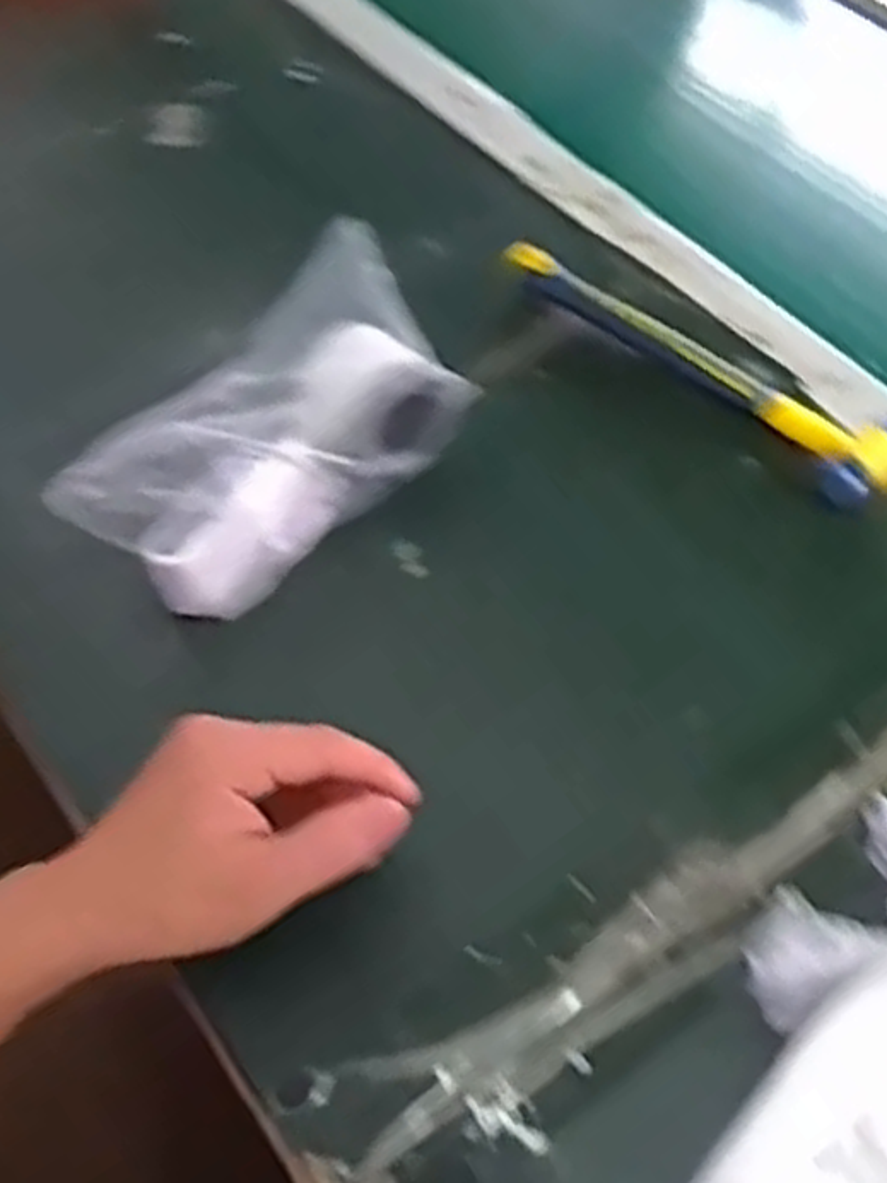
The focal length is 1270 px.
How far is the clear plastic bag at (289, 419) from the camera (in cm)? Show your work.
Endpoints: (55, 516), (372, 226)
True size ≈ 19.8 cm
Size in the image = sqrt((372 - 55)^2 + (516 - 226)^2) = 430 px
Distance = focal length * true size / size in the image = 1270 * 19.8 / 430 = 58.5 cm
